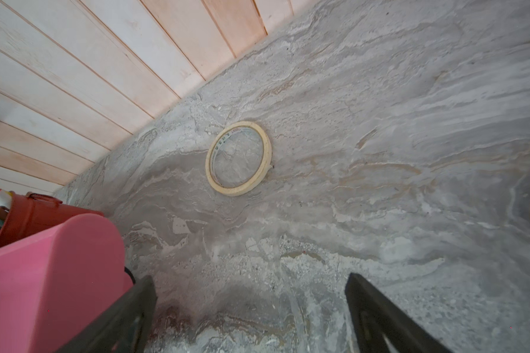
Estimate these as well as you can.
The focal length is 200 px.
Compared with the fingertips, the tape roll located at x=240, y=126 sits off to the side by 0.020 meters to the left.
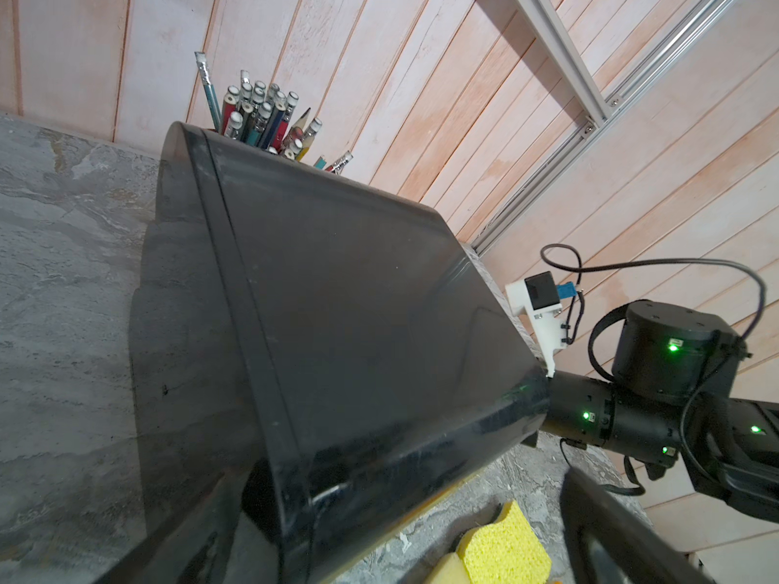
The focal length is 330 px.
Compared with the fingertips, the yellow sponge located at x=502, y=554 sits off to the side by 0.099 meters to the right.
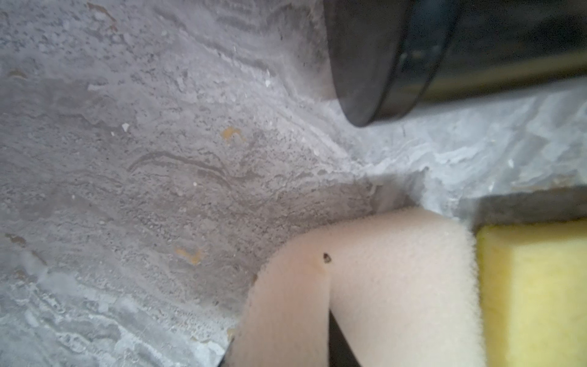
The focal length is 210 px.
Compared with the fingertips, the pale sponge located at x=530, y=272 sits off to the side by 0.090 meters to the right.
